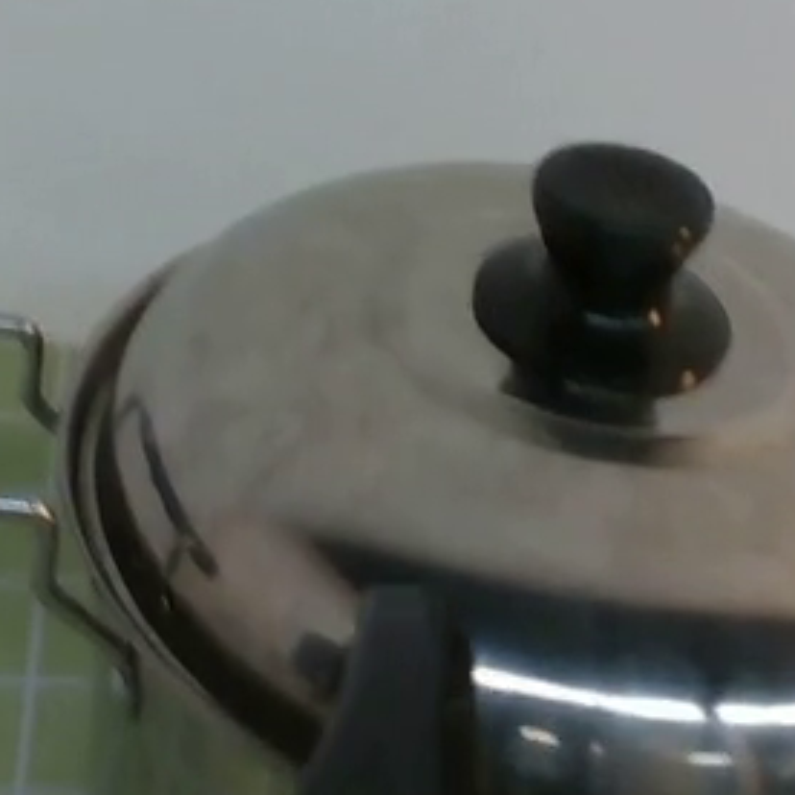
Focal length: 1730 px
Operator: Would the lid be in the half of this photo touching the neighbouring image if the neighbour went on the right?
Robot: yes
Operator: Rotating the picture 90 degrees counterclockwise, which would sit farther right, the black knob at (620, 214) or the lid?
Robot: the lid
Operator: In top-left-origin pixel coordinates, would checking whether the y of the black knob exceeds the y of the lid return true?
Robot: no
